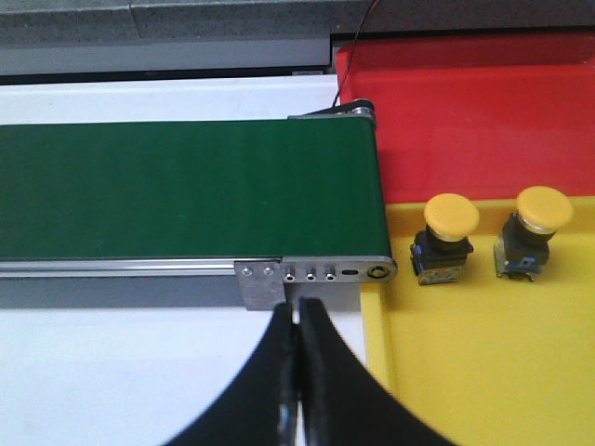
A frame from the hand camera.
What is the distance between the camera and the spot at pixel <576, 378>?
=> around 32.2 cm
What is the distance between the camera and the spot at pixel <560, 210>?
=> around 32.5 cm
What is the distance between the camera and the spot at pixel <77, 341>?
=> around 36.3 cm
What is the distance between the camera and the spot at pixel <370, 163>?
=> around 37.5 cm
What is the distance between the camera and the spot at pixel <533, 24>?
=> around 49.9 cm
What is the distance between the camera and the spot at pixel <128, 59>?
=> around 55.4 cm
The spot at pixel <563, 392> is how far from the camera?
=> around 31.6 cm
Report the point-to-point distance between the spot at pixel <370, 163> and the spot at pixel <560, 210>.
=> around 14.0 cm
